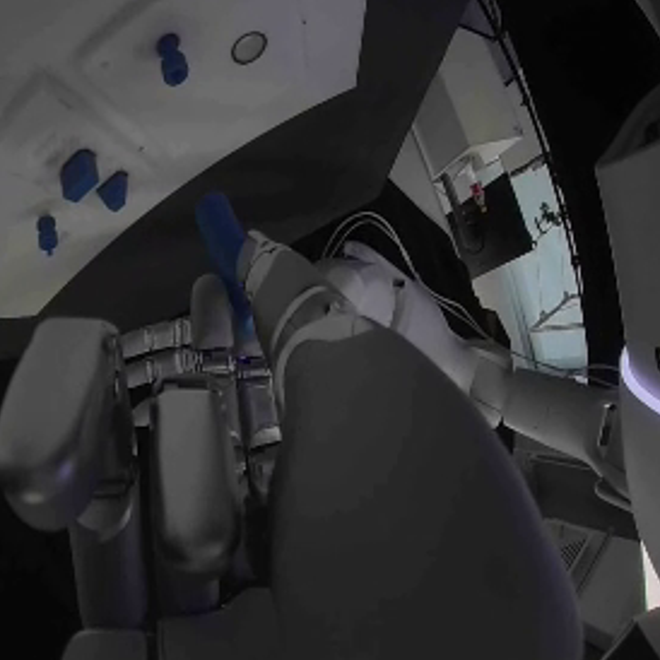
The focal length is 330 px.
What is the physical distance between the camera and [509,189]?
4.858ft

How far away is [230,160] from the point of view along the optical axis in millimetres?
283

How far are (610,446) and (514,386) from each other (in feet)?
0.545

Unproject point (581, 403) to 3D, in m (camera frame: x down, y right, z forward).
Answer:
(0.072, 0.363, 0.382)

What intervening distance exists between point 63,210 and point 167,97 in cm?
10.4

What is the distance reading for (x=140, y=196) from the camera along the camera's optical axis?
242 mm

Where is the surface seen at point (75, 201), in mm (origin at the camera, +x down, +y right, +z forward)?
(-70, -155, 162)

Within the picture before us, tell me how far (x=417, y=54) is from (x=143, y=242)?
309 millimetres

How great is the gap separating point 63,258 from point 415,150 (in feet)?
5.719

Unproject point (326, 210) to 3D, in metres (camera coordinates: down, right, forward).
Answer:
(-0.178, -0.006, 0.596)

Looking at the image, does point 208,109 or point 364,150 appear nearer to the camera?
point 208,109

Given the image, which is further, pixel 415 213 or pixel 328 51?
pixel 415 213

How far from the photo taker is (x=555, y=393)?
0.412 metres

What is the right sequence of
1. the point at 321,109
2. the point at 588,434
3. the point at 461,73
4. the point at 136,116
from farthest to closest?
the point at 461,73 → the point at 588,434 → the point at 321,109 → the point at 136,116

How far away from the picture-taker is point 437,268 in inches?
61.27

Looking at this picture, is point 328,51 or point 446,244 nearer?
point 328,51

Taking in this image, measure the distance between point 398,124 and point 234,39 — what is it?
0.282m

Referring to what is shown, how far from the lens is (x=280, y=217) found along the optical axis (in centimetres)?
50.7

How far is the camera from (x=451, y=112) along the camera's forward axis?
4.667ft

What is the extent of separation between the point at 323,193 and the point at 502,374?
1.197 feet

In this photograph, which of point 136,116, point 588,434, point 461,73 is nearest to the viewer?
point 136,116

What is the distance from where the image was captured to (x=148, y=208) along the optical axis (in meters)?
0.266

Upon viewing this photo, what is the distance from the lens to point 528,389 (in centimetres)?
44.4
